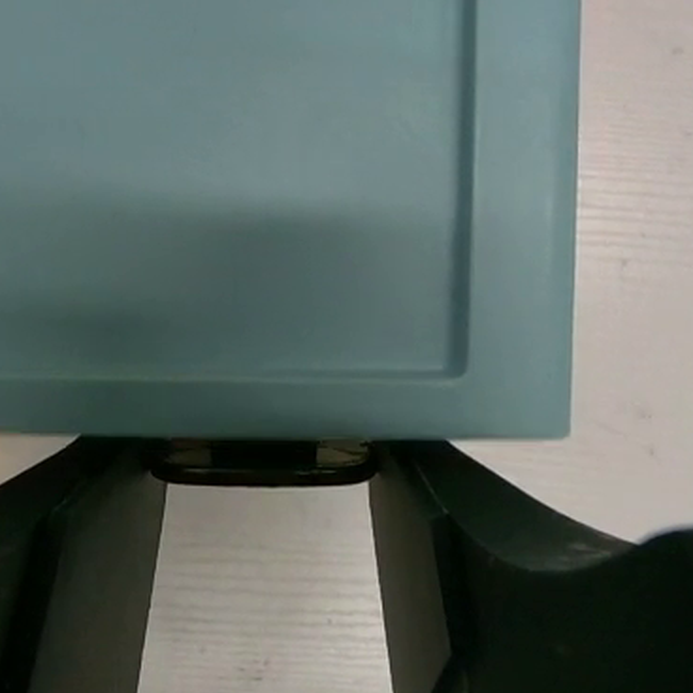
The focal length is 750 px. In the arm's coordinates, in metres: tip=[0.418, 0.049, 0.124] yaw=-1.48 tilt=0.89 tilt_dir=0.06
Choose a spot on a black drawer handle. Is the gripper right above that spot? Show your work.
Black drawer handle: at (264, 464)
Spot straight below the gripper: (269, 399)
Error right in the picture ≈ -0.002 m
Error up in the picture ≈ -0.007 m
Picture right, in the arm's axes = (cos(yaw), sin(yaw)) = (cos(-1.48), sin(-1.48)) = (0.091, -0.996)
Picture up, in the arm's axes = (-sin(yaw), cos(yaw)) = (0.996, 0.091)
Move = error right · picture right + error up · picture up = -0.002 · (0.091, -0.996) + (-0.007) · (0.996, 0.091) = (-0.007, 0.001) m
Target = tip + move = (0.418, 0.049) + (-0.007, 0.001) = (0.411, 0.050) m
Length of the move = √((-0.007)² + 0.001²) = 0.007 m
Lined up (within 0.02 m)? 0.007 < 0.02, so yes
